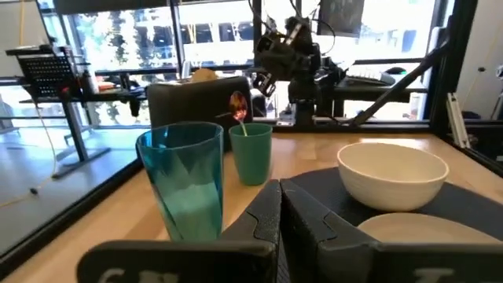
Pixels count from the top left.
- Vertical direction from the gripper axis to the tumbler at pixel (181, 189) in wrist view: down
- fingertip approach distance the cup at pixel (251, 153): 31.8 cm
- the spoon at pixel (240, 118) camera range: 49.7 cm
- the tumbler at pixel (181, 189) depth along approach from fingertips: 12.5 cm
